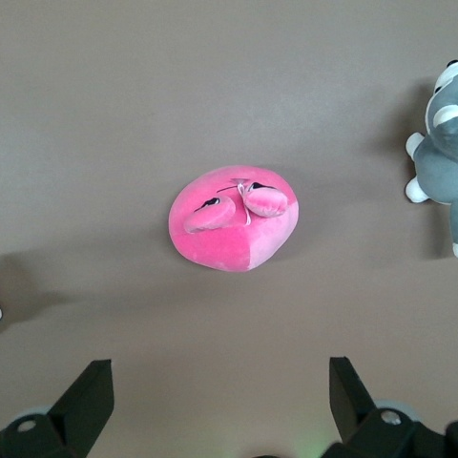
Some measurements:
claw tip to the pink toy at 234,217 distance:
30 centimeters
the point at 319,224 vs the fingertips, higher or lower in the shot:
higher
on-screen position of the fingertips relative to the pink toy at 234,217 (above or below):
below
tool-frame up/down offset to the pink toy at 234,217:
up: 4 centimeters
